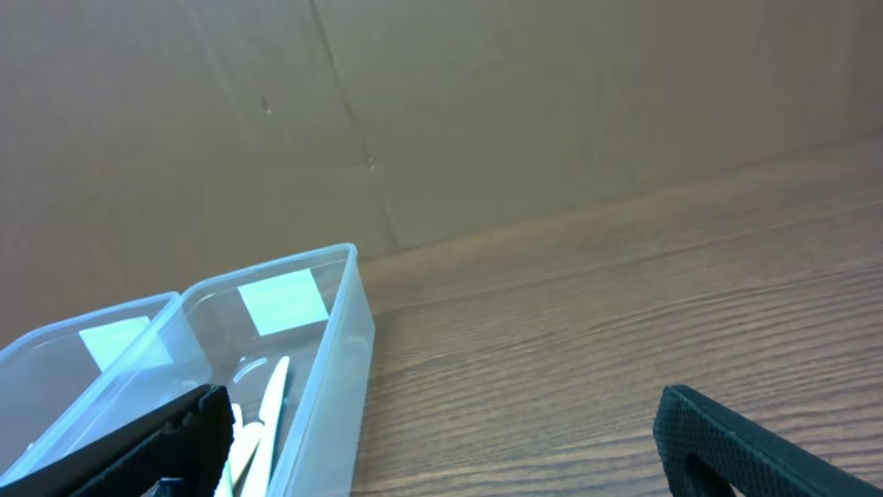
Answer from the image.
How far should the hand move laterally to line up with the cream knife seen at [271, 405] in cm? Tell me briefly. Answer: Should be 15.4 cm left.
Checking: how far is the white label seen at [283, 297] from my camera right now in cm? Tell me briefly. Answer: Estimated at 47.2 cm.
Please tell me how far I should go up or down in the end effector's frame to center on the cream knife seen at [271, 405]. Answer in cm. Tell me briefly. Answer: Shift 22.9 cm down.
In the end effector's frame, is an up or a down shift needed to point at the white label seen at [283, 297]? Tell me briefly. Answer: Go down.
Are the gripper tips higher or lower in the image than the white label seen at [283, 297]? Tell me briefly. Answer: The gripper tips are lower in the image.
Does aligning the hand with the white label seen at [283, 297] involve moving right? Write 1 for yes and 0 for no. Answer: 0
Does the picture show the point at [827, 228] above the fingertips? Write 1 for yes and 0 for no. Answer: 1.
